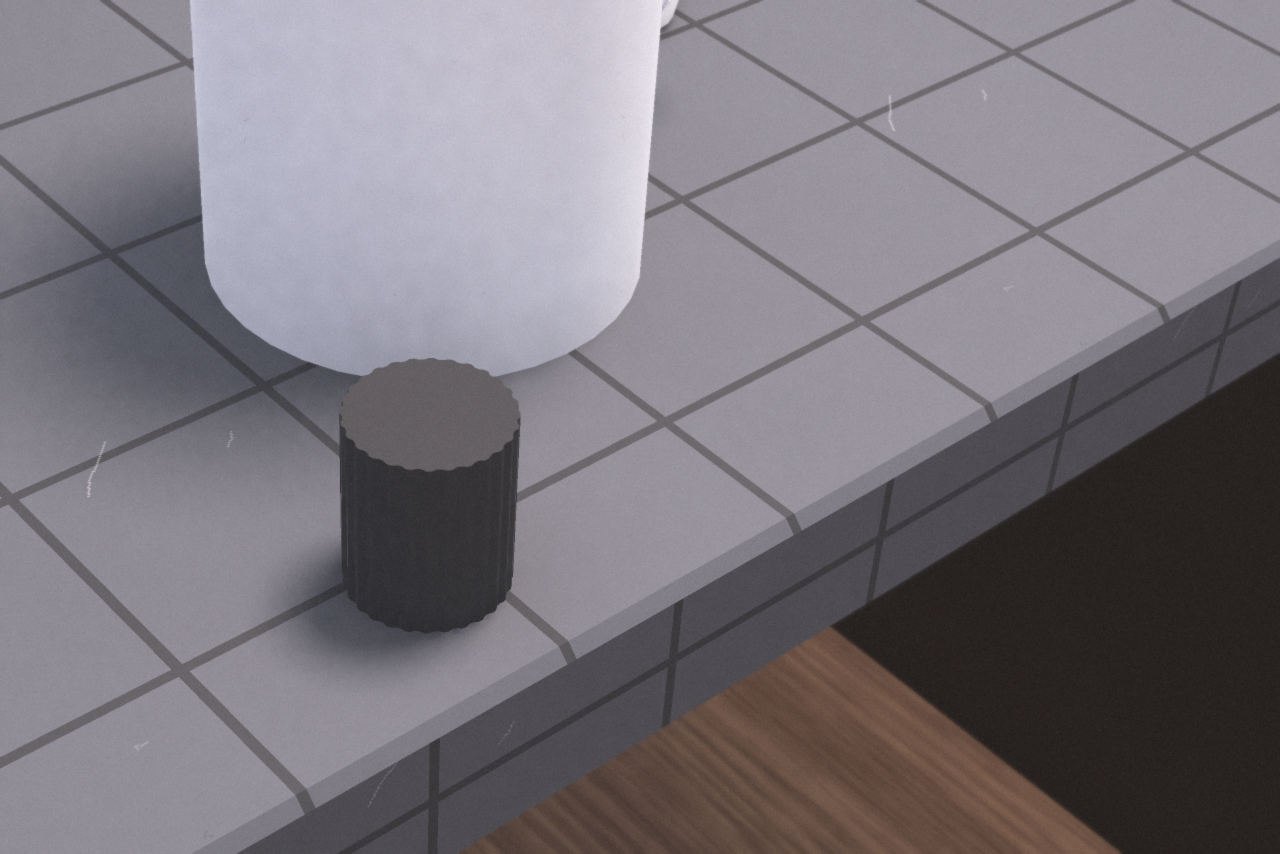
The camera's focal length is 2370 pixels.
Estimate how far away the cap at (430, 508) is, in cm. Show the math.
Actual span: about 3.8 cm
Edges: (430, 358), (430, 632)
Span in the image = 632 - 358 = 274 px
Depth = focal length * actual span / span in the image = 2370 * 3.8 / 274 = 32.9 cm
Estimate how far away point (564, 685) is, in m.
0.332
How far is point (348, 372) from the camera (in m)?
0.374
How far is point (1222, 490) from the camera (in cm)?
107.5
